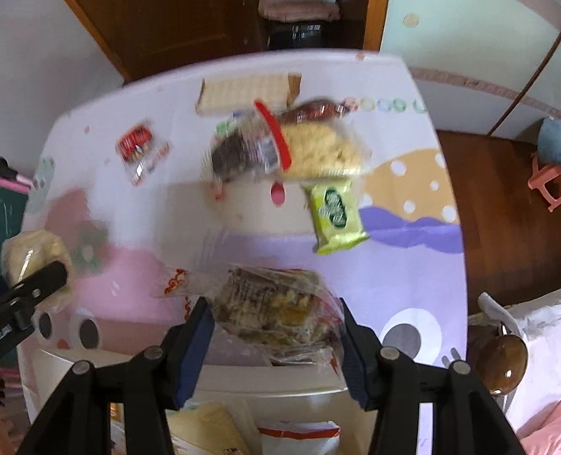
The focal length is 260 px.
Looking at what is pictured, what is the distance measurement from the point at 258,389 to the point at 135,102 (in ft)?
1.332

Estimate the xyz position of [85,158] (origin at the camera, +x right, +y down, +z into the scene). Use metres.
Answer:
(-0.296, -0.109, 0.301)

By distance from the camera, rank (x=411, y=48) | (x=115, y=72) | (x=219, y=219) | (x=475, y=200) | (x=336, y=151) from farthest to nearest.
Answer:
(x=115, y=72)
(x=475, y=200)
(x=411, y=48)
(x=219, y=219)
(x=336, y=151)

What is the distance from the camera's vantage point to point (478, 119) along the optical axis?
85.8 cm

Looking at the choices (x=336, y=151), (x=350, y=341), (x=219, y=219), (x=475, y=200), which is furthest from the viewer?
(x=475, y=200)

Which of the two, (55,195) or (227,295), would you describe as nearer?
(227,295)

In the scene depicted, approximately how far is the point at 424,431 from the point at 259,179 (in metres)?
0.317

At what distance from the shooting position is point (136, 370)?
60 mm

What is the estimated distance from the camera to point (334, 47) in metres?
0.810

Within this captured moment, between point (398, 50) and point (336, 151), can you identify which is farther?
point (398, 50)

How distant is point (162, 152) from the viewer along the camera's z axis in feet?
0.920

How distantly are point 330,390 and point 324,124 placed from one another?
0.220 m

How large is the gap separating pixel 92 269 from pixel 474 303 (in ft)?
3.790

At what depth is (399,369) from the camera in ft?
0.210

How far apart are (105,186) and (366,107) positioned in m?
0.344

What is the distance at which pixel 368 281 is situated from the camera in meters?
0.218

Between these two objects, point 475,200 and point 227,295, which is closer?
point 227,295

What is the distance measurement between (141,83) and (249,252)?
1.121 ft

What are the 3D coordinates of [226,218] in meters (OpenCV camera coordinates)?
(-0.053, -0.009, 0.248)

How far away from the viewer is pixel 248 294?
4.19 inches

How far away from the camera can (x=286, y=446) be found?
5.42 inches

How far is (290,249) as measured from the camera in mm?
233

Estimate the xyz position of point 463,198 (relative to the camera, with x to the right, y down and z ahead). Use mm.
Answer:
(785, -129, 897)
